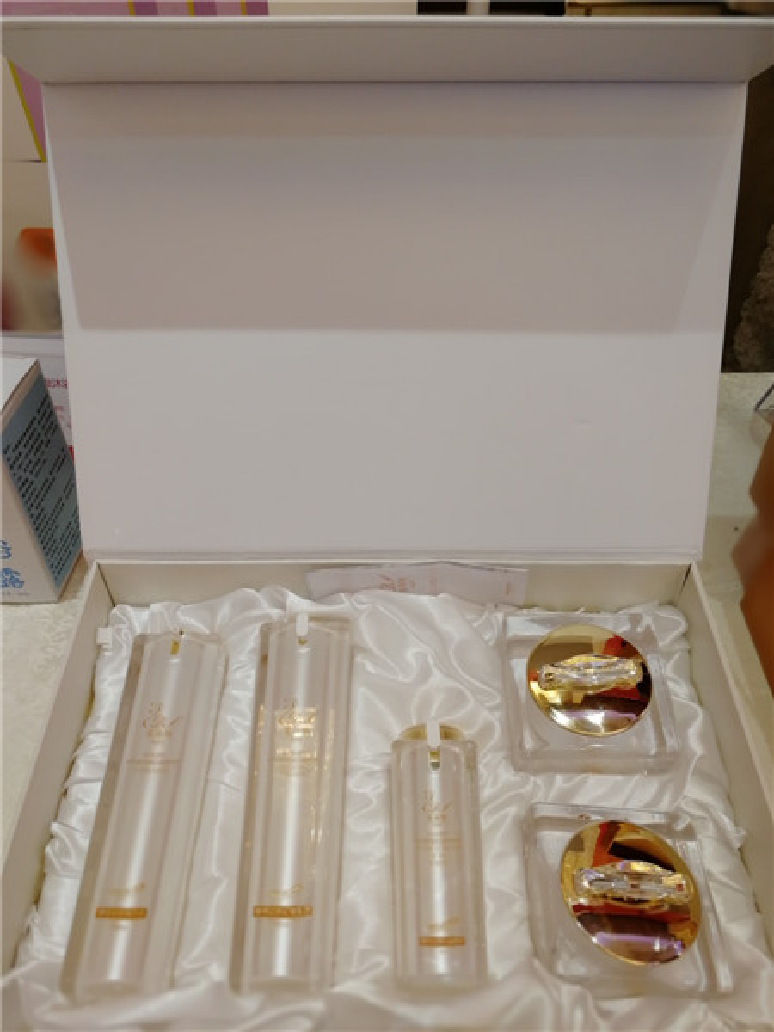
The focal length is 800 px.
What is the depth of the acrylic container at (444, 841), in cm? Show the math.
Edge pixels: (432, 725), (441, 990)
Actual span ≈ 11.7 cm
Span in pixels = √((441 − 432)² + (990 − 725)²) = 265 px
Depth = focal length × actual span / span in pixels = 800 × 11.7 / 265 = 35.3 cm
